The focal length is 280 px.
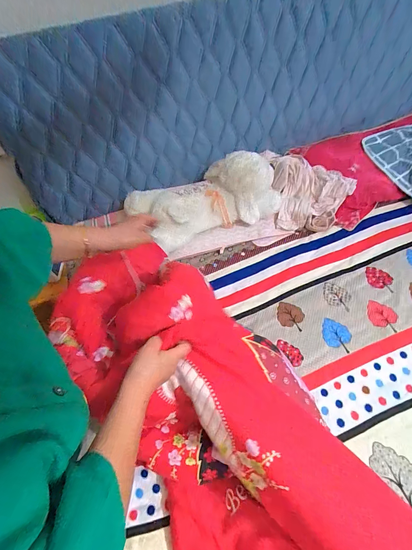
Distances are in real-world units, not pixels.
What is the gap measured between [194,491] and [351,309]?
1.964ft

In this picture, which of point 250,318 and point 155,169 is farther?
point 155,169

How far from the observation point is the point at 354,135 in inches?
46.11

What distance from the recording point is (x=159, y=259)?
820 millimetres

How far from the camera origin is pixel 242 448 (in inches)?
16.82

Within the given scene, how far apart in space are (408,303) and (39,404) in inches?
35.58

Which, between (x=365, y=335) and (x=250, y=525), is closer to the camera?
(x=250, y=525)

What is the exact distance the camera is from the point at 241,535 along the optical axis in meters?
0.512

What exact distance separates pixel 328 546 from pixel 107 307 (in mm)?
545

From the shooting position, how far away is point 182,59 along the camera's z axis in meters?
0.739

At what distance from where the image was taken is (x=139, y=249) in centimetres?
80.7

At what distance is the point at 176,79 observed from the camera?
777 mm

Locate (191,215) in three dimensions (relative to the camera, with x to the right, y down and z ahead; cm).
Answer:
(-4.7, -19.0, 90.1)

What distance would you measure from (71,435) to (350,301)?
765 mm

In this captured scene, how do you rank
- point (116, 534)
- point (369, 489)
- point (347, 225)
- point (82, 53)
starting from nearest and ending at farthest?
point (116, 534), point (369, 489), point (82, 53), point (347, 225)

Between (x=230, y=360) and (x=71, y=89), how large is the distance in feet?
2.727

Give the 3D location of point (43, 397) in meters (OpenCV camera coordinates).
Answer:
(-0.156, 0.118, 0.268)

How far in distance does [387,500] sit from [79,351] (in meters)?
0.577

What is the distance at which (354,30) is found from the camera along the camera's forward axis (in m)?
1.024

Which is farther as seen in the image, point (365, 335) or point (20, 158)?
point (20, 158)

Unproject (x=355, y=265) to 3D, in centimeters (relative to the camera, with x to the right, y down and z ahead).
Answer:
(47.4, -3.1, 88.3)

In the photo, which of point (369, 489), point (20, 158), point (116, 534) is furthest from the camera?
point (20, 158)

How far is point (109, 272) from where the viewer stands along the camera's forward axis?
66.4 centimetres
